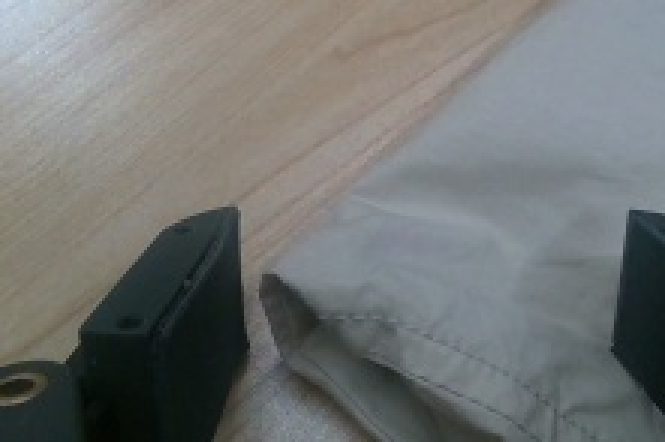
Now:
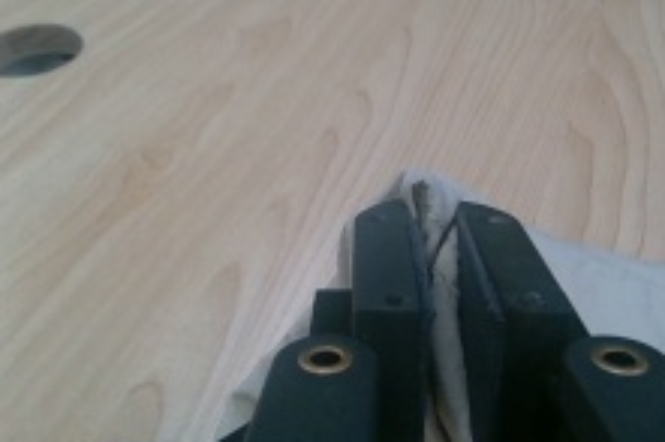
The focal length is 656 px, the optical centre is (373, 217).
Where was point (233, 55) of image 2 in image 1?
out of view
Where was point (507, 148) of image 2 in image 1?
out of view
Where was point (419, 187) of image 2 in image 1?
moved
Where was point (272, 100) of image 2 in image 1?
out of view
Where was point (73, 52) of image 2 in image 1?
out of view
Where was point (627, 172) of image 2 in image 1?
out of view
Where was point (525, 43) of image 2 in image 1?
out of view
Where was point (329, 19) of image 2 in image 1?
out of view
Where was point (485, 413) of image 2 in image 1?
on the gripper
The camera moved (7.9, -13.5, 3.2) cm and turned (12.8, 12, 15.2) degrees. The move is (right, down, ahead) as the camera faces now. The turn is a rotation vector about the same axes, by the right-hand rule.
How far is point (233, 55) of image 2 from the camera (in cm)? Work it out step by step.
Same point in image 1: out of view, so can't triangulate
Depth by eye ≈ 32.6 cm
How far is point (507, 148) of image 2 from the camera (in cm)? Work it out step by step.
Same point in image 1: out of view, so can't triangulate
Depth by eye ≈ 28.3 cm
